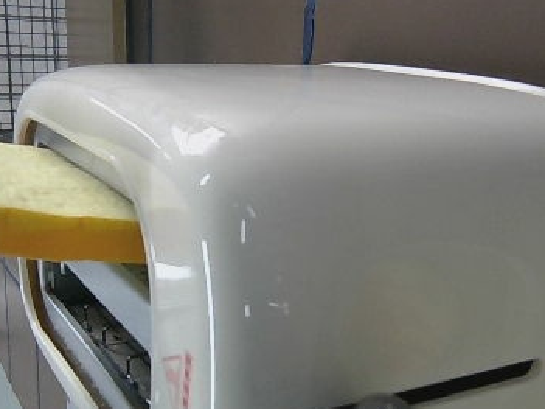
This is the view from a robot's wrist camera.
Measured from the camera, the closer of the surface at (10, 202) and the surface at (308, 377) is the surface at (308, 377).
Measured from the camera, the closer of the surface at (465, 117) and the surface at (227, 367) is the surface at (227, 367).
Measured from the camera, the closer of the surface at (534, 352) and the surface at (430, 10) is the surface at (534, 352).
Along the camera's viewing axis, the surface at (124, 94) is 21.2 cm out.
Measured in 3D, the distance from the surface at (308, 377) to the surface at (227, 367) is 1.9 cm.
